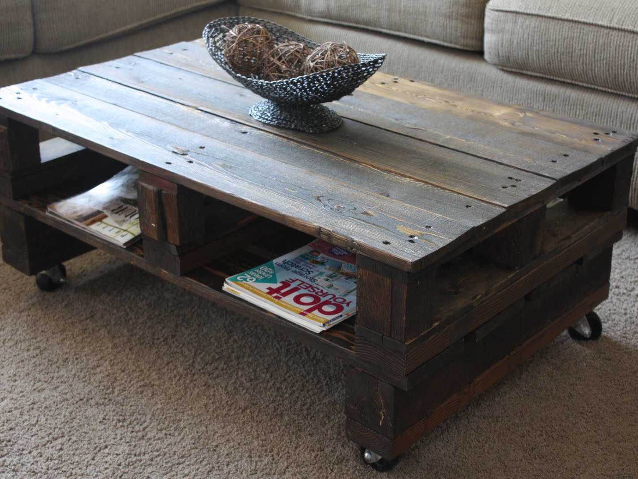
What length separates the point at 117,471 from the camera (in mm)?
1110

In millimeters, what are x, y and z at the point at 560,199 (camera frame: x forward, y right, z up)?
(1388, 425, 71)

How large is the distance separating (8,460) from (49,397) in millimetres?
146

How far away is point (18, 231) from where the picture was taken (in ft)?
4.90

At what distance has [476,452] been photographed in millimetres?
1149

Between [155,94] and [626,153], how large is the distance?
2.69ft

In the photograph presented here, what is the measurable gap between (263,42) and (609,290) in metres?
0.77

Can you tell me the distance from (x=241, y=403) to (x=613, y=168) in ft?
2.32

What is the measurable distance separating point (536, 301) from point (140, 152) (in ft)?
2.15

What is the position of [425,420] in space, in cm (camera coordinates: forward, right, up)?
(111, 15, -25)

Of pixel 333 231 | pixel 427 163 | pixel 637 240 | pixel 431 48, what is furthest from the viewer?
pixel 431 48

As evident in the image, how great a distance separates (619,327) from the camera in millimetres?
1446

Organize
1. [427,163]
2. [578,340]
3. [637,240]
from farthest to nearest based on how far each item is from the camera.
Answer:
[637,240], [578,340], [427,163]

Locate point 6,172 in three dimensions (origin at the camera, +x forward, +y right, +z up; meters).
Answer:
(1.44, -0.57, 0.12)

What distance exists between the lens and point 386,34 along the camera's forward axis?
214 centimetres

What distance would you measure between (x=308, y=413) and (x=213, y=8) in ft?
5.13

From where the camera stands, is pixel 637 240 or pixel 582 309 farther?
pixel 637 240

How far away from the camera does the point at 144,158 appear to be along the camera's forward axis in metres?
1.17

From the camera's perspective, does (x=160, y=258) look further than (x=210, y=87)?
No

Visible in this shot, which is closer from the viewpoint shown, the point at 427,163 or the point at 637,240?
the point at 427,163

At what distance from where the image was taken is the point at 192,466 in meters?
1.12

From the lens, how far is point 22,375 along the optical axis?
1319 mm

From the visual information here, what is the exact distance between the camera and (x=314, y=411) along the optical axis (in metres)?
1.24
